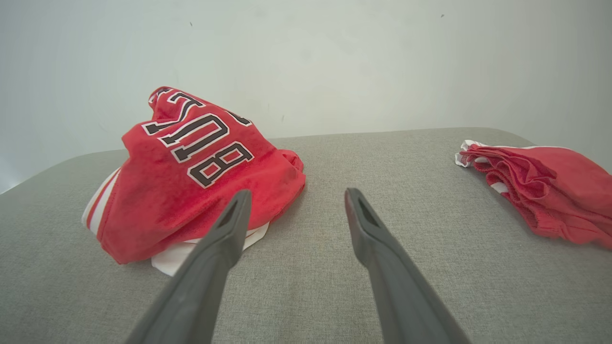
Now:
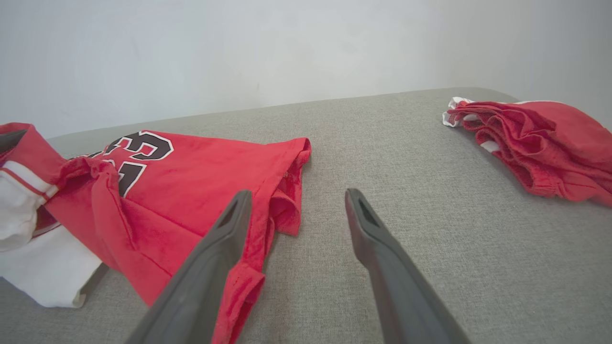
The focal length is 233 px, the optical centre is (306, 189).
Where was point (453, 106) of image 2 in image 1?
[465, 148]
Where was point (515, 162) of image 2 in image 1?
[522, 204]
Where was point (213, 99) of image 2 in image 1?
hidden
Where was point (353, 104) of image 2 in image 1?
[371, 140]
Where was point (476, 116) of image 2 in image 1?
[486, 159]
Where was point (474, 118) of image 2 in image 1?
[484, 160]
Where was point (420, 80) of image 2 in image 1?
[434, 118]
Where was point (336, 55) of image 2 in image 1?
[356, 93]
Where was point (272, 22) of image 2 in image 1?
[300, 63]
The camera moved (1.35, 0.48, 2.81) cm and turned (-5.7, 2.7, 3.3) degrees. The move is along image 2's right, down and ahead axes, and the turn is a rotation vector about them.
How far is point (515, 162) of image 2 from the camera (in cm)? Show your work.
In image 1: (522, 204)
Lens distortion: too large to triangulate
Depth ≈ 20.7 cm
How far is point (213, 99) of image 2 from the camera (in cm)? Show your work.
In image 1: hidden, so can't triangulate
Depth ≈ 59.8 cm
